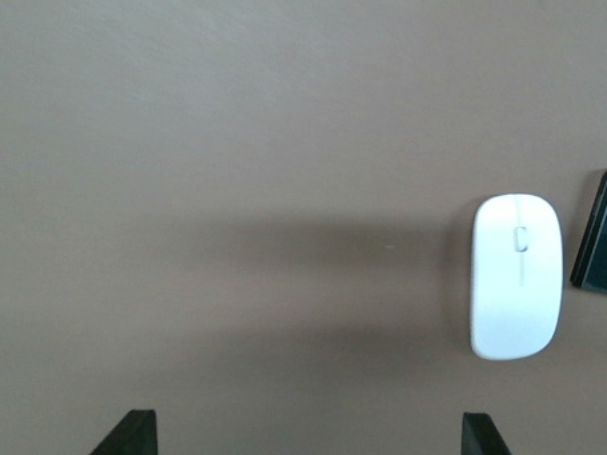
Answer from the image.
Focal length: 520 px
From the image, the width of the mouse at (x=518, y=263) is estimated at 5.9cm.
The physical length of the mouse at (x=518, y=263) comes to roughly 11.0cm.
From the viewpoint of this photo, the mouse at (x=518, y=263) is 32.5cm away.
